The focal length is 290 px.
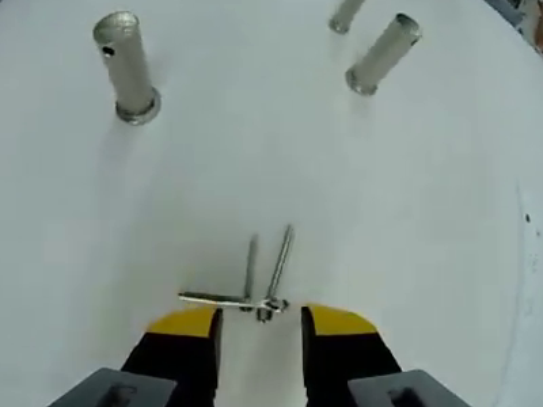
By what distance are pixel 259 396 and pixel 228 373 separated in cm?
2.3

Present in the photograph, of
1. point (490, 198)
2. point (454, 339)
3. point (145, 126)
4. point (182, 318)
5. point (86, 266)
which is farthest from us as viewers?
point (490, 198)

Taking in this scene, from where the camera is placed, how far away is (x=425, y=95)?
20.9 centimetres

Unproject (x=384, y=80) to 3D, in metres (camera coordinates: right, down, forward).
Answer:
(0.090, -0.094, 0.198)

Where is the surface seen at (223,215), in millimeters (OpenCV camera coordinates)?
(-25, 6, 146)

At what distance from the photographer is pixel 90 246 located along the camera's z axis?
124 mm

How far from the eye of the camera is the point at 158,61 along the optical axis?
6.09 inches

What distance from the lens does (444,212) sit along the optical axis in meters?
0.18

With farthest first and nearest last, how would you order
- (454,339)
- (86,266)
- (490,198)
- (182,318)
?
(490,198), (454,339), (86,266), (182,318)

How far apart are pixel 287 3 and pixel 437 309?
0.857 ft

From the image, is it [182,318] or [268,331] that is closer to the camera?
[182,318]

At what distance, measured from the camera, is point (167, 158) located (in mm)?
144

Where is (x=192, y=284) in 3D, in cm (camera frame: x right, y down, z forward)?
(-3.9, 4.0, 13.5)

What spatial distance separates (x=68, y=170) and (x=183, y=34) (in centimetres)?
11.6

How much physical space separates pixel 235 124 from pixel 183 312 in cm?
10.6

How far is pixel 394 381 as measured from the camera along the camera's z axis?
2.42 inches

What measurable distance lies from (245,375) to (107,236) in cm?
10.0

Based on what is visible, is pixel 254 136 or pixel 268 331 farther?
pixel 254 136

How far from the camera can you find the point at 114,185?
0.440 ft

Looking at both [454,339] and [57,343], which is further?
[454,339]

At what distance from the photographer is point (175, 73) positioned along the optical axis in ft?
0.51

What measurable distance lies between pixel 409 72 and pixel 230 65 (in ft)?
0.51

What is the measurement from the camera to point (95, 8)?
0.15 metres
